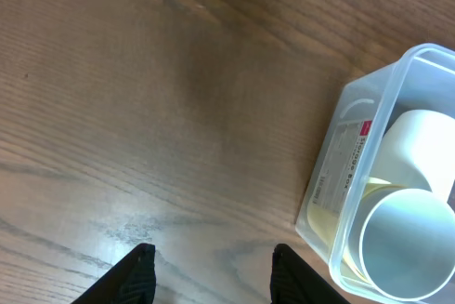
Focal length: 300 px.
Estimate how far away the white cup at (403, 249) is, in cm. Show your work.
True size ≈ 7.4 cm
Endpoints: (388, 295), (423, 190)
Size in pixels = √((423 - 388)² + (295 - 190)²) = 111 px
Distance from the camera = focal length · true size / size in pixels = 300 · 7.4 / 111 = 20.0 cm
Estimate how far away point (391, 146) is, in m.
0.265
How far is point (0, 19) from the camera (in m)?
0.268
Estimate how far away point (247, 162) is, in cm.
30.0
